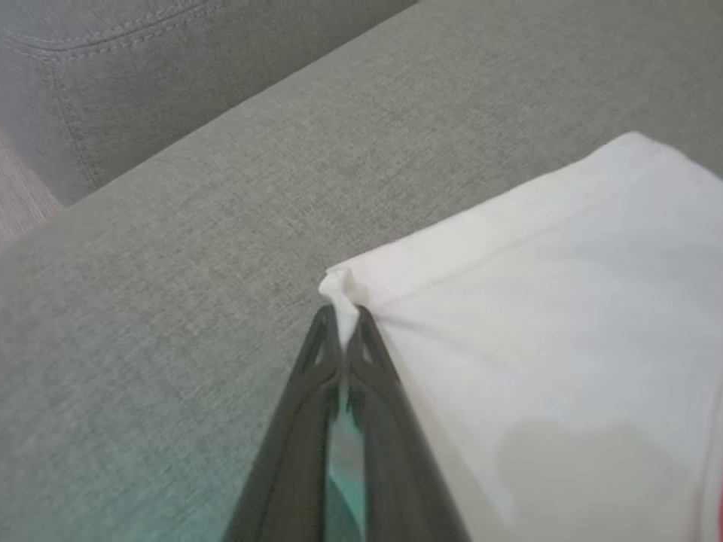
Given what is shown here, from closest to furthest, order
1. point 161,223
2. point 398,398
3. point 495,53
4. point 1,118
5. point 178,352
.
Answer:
point 398,398 < point 178,352 < point 161,223 < point 495,53 < point 1,118

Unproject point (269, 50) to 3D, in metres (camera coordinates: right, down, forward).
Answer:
(-0.061, -0.147, 0.245)

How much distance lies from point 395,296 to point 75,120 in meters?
0.23

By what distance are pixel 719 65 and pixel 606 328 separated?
147 millimetres

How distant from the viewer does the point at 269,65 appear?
25.0 centimetres

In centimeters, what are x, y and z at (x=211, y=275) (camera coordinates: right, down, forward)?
(-4.6, 0.1, 11.0)

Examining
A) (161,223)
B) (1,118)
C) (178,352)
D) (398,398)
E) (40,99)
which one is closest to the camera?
(398,398)

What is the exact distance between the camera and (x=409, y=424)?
0.07 meters

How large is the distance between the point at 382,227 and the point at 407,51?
0.09m

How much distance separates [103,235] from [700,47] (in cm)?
25.9

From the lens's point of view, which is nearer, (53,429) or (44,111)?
(53,429)

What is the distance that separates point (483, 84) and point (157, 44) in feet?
0.60

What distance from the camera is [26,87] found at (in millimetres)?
202

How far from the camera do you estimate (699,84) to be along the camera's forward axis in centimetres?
15.5

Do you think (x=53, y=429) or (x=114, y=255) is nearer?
(x=53, y=429)

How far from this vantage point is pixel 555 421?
96mm

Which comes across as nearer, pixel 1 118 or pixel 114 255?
pixel 114 255

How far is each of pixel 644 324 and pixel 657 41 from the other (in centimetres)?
14.1

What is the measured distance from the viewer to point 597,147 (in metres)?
0.14

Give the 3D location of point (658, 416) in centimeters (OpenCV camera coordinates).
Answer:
(7.9, 3.9, 9.7)

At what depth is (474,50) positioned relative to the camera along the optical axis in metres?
0.16

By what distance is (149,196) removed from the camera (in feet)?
0.41

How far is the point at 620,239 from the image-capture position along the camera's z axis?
0.397ft
